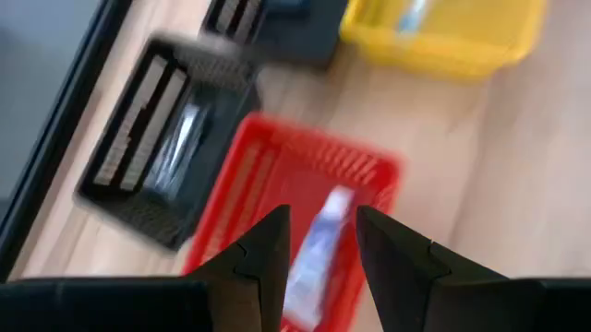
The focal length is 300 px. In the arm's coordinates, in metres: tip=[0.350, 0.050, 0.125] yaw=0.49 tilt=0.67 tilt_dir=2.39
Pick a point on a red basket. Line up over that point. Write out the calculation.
Red basket: pixel (305, 185)
Going straight down, the gripper lands at: (354, 239)
Gap right in the picture ≈ -0.039 m
Gap up in the picture ≈ 0.044 m
Picture right, in the arm's axes = (cos(yaw), sin(yaw)) = (cos(0.49), sin(0.49)) = (0.882, 0.471)
Picture up, in the arm's axes = (-sin(yaw), cos(yaw)) = (-0.471, 0.882)
Move = gap right × picture right + gap up × picture up = -0.039 × (0.882, 0.471) + 0.044 × (-0.471, 0.882) = (-0.055, 0.020) m
Target = tip + move = (0.350, 0.050) + (-0.055, 0.020) = (0.295, 0.070) m
Length of the move = √((-0.055)² + 0.020²) = 0.059 m
Lined up before the move (within 0.02 m)? 0.059 ≥ 0.02, so no
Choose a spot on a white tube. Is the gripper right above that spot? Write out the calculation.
White tube: pixel (319, 241)
Going straight down, the gripper lands at: (354, 239)
Gap right in the picture ≈ -0.025 m
Gap up in the picture ≈ -0.002 m
Picture right, in the arm's axes = (cos(yaw), sin(yaw)) = (cos(0.49), sin(0.49)) = (0.882, 0.471)
Picture up, in the arm's axes = (-sin(yaw), cos(yaw)) = (-0.471, 0.882)
Move = gap right × picture right + gap up × picture up = -0.025 × (0.882, 0.471) + (-0.002) × (-0.471, 0.882) = (-0.021, -0.014) m
Target = tip + move = (0.350, 0.050) + (-0.021, -0.014) = (0.329, 0.036) m
Length of the move = √((-0.021)² + (-0.014)²) = 0.025 m
Lined up (within 0.02 m)? 0.025 ≥ 0.02, so no
